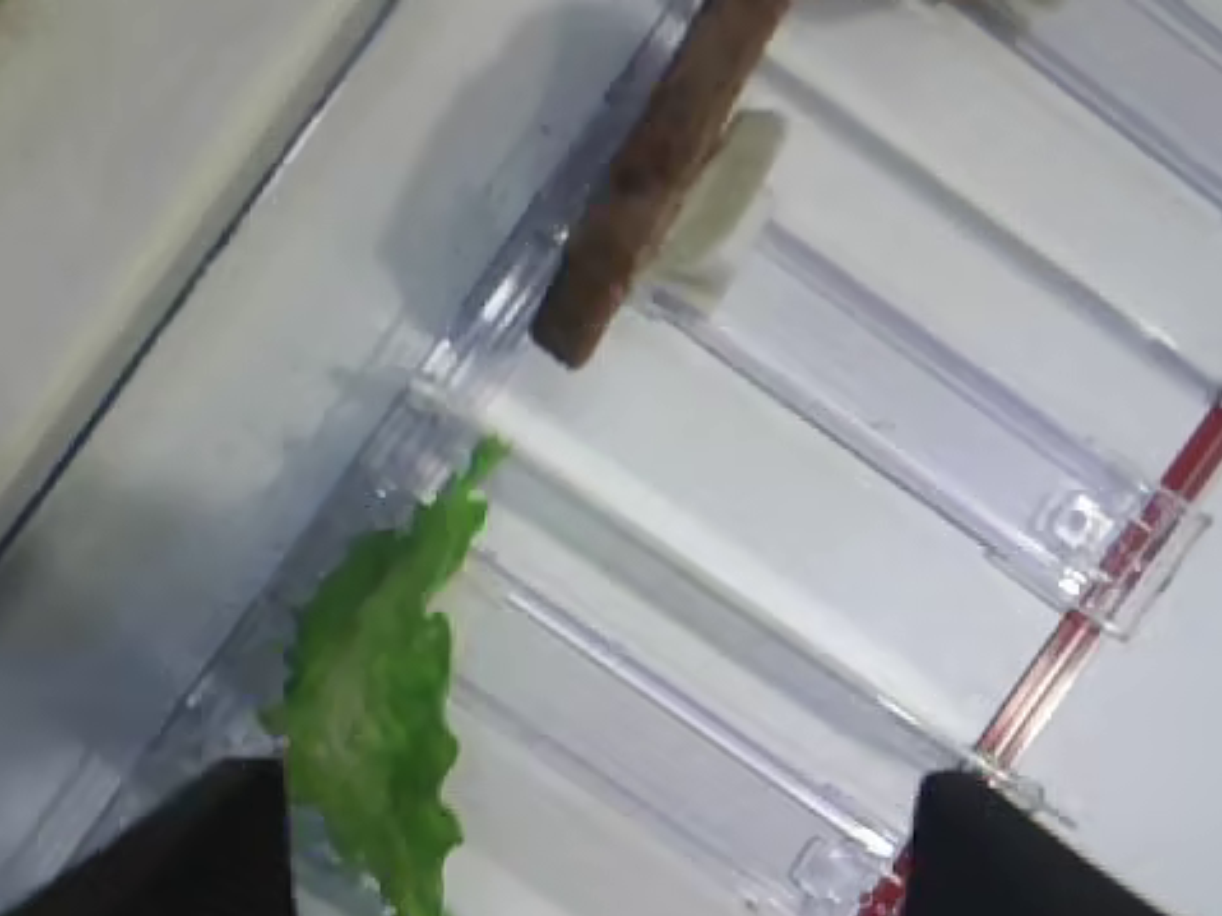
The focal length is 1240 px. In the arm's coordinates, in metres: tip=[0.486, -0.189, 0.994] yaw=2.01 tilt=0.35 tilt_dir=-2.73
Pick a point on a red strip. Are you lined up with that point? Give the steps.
Red strip: at (1037, 695)
Where the gripper would land: (602, 652)
Gap right in the picture ≈ 0.112 m
Gap up in the picture ≈ -0.011 m
Picture right, in the arm's axes = (cos(yaw), sin(yaw)) = (cos(2.01), sin(2.01)) = (-0.425, 0.905)
Picture up, in the arm's axes = (-sin(yaw), cos(yaw)) = (-0.905, -0.425)
Move = gap right * picture right + gap up * picture up = 0.112 * (-0.425, 0.905) + (-0.011) * (-0.905, -0.425) = (-0.038, 0.106) m
Target = tip + move = (0.486, -0.189) + (-0.038, 0.106) = (0.448, -0.083) m
Length of the move = sqrt((-0.038)^2 + 0.106^2) = 0.113 m
Lined up (within 0.02 m)? 0.113 >= 0.02, so no
